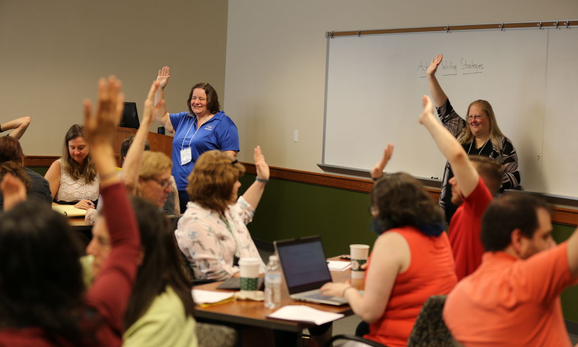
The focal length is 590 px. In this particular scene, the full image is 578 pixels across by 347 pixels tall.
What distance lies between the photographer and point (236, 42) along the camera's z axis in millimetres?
7387

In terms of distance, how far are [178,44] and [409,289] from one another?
19.5 ft

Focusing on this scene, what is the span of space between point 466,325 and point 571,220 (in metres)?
2.94

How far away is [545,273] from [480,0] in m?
3.79

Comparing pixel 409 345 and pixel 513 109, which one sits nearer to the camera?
pixel 409 345

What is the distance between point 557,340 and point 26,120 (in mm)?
5196

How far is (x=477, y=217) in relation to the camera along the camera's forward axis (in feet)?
8.73

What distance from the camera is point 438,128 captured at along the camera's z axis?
8.41 ft

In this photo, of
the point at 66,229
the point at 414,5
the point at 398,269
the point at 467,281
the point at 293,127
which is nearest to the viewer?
the point at 66,229

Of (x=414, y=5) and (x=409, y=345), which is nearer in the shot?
(x=409, y=345)

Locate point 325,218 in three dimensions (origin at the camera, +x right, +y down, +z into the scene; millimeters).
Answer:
(384, 481, 6227)

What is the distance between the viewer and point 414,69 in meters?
5.34

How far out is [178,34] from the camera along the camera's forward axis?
7551 millimetres

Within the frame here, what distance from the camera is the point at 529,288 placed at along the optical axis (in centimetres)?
177

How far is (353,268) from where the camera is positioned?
2.93 metres

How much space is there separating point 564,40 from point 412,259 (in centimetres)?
297

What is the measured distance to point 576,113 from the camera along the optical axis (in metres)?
4.37

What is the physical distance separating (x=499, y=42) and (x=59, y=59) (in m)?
4.80

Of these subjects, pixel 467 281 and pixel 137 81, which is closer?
pixel 467 281

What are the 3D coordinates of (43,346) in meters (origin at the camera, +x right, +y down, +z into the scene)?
(-0.48, 0.34, 1.16)

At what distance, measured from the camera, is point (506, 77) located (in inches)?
187

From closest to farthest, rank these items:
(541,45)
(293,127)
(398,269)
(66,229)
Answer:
1. (66,229)
2. (398,269)
3. (541,45)
4. (293,127)

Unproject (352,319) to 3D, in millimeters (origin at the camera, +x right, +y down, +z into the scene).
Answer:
(519, 1203, 4832)
